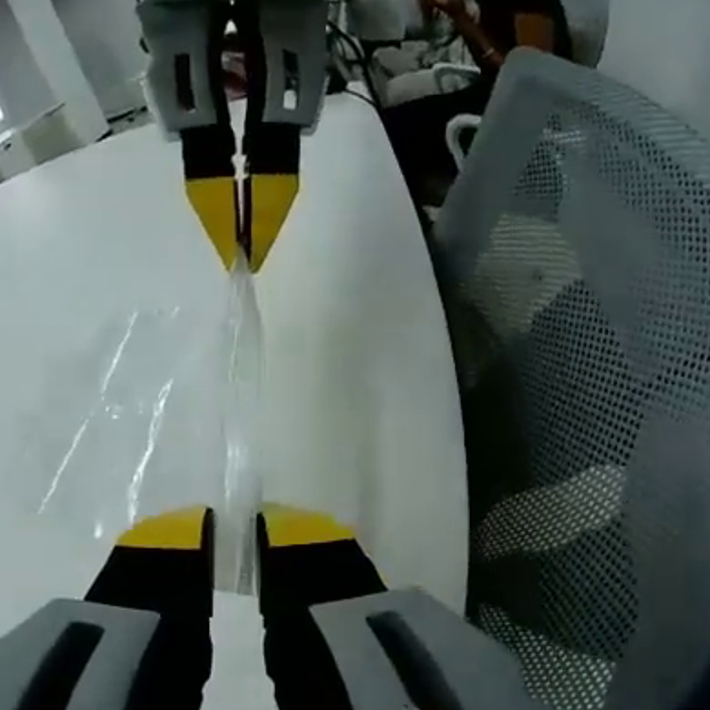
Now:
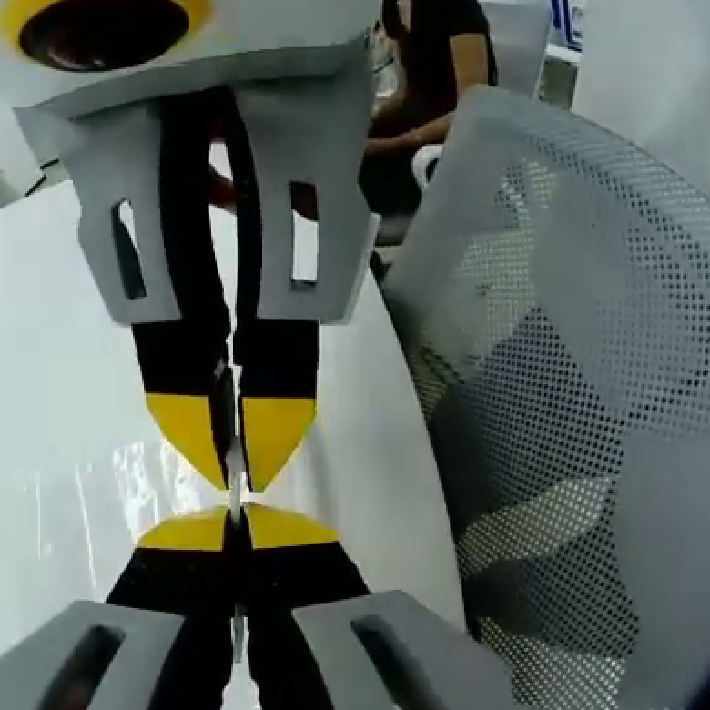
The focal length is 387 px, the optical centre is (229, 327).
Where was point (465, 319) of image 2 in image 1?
[502, 278]
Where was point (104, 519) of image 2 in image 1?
[135, 434]
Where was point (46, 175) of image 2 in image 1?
[113, 128]
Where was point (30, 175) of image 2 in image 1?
[96, 127]
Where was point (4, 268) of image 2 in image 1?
[66, 208]
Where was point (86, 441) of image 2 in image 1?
[128, 362]
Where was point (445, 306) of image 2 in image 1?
[484, 265]
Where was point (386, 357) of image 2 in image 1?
[423, 307]
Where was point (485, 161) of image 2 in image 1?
[527, 125]
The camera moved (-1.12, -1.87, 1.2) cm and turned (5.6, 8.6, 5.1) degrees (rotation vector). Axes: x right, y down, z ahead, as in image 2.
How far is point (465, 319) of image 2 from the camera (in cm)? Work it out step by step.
Same point in image 1: (502, 278)
Lens distortion: too large to triangulate
Estimated depth ≈ 21.1 cm
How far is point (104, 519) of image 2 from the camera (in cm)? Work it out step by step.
Same point in image 1: (135, 434)
Lens distortion: too large to triangulate
Estimated depth ≈ 20.1 cm
